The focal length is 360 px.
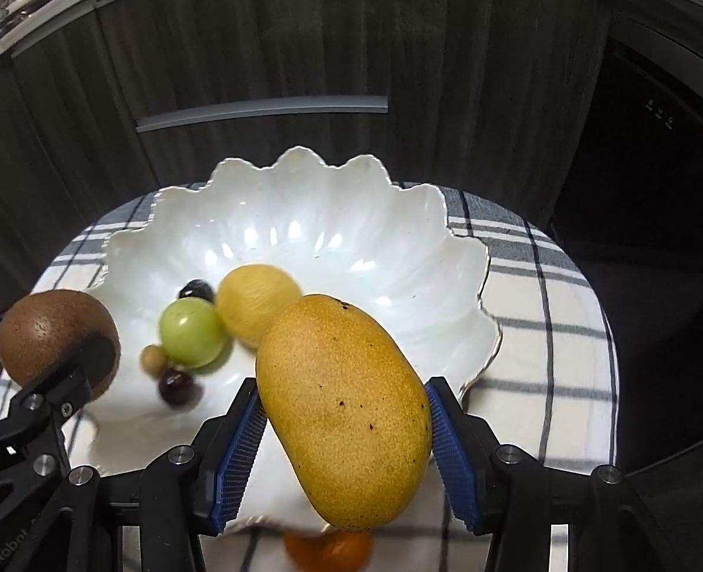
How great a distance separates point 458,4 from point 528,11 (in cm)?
13.0

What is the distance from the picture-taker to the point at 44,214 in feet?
2.530

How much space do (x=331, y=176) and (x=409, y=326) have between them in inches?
5.47

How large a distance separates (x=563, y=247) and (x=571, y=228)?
55 millimetres

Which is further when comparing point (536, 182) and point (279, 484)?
point (536, 182)

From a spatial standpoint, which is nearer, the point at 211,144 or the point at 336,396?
the point at 336,396

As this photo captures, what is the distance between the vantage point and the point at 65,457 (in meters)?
0.065

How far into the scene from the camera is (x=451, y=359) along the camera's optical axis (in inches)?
7.91

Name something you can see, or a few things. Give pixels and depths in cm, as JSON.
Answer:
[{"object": "small tan fruit", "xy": [153, 358], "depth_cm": 22.2}, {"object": "green fruit", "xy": [191, 329], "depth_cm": 21.9}, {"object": "mango", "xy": [345, 415], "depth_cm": 9.4}, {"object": "orange", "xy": [330, 555], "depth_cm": 14.4}, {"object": "lemon", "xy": [257, 302], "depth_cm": 21.6}, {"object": "checked cloth", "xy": [543, 345], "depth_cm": 24.9}]

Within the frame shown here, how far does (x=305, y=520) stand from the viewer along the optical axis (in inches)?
5.21

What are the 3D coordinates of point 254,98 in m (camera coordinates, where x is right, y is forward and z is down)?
(-0.198, 0.652, -0.387)

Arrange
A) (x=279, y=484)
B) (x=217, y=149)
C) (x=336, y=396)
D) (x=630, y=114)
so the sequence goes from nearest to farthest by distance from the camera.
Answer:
(x=336, y=396) < (x=279, y=484) < (x=630, y=114) < (x=217, y=149)

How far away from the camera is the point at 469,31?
49.9 cm

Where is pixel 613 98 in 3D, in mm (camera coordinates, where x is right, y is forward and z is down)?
(458, 438, -327)

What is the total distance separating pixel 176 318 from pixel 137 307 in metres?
0.064

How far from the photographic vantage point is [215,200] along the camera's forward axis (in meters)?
0.295

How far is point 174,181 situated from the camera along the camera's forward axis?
83.2 cm

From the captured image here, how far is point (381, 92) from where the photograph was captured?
0.626 m
